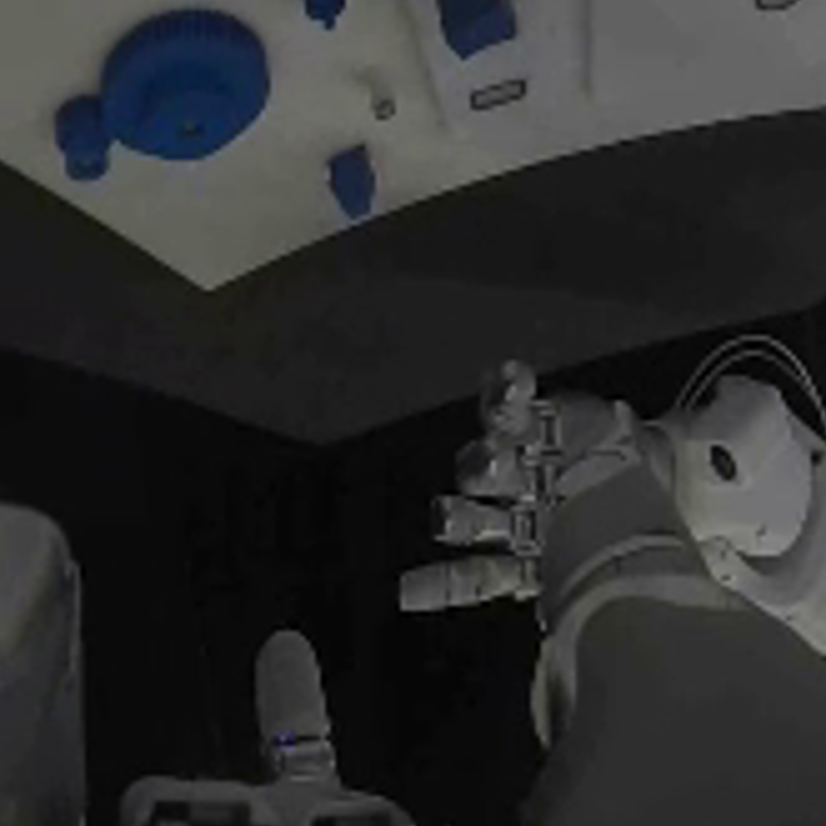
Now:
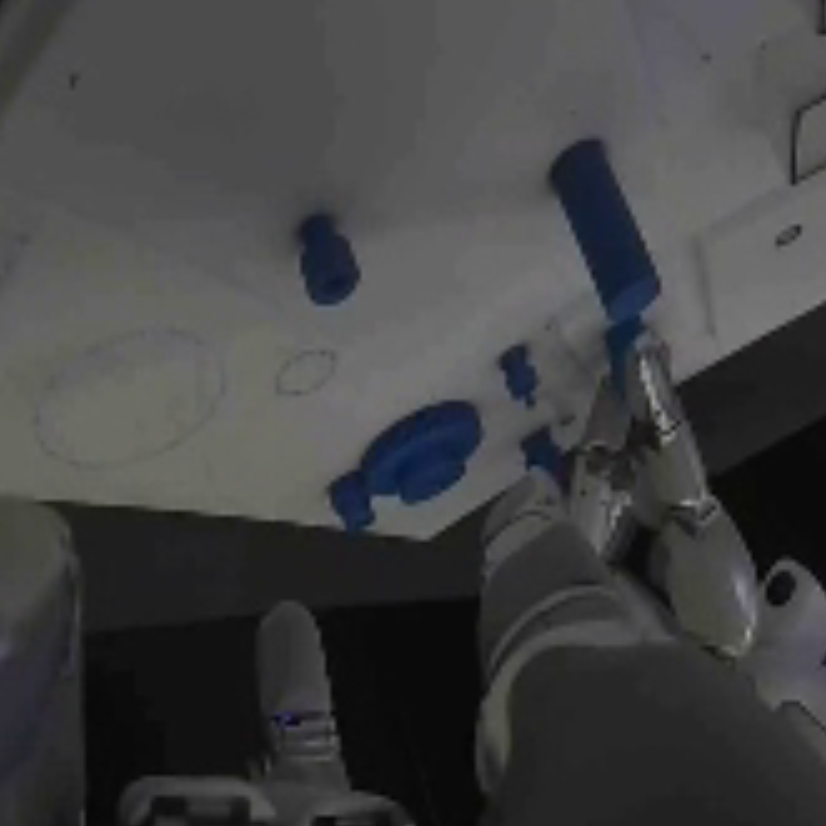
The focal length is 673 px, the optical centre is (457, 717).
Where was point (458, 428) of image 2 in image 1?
[233, 62]
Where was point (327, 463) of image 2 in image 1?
[52, 63]
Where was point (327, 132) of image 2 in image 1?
out of view
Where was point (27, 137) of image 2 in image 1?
out of view
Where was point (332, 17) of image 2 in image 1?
out of view
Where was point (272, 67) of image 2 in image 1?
out of view
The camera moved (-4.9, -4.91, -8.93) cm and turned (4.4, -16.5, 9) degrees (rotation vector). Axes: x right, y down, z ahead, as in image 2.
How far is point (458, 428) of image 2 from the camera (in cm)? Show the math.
Same point in image 1: (233, 62)
Lens distortion: too large to triangulate
Depth ≈ 29.8 cm
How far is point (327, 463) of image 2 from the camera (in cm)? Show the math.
Same point in image 1: (52, 63)
Lens distortion: too large to triangulate
Depth ≈ 29.8 cm
